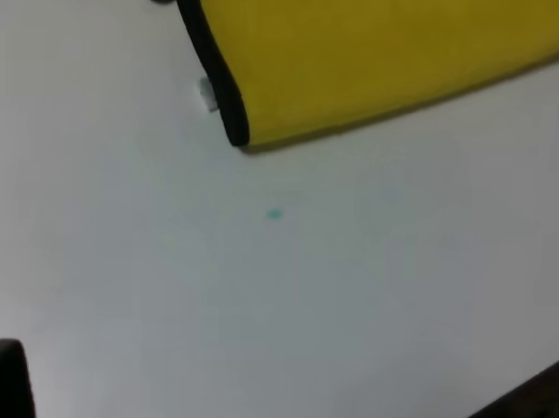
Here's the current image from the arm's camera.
depth reading for pixel (6, 175): 16.1 inches
true distance pixel (223, 203) to pixel (518, 80): 8.7 inches
spatial distance pixel (290, 182) to pixel (6, 175): 7.0 inches
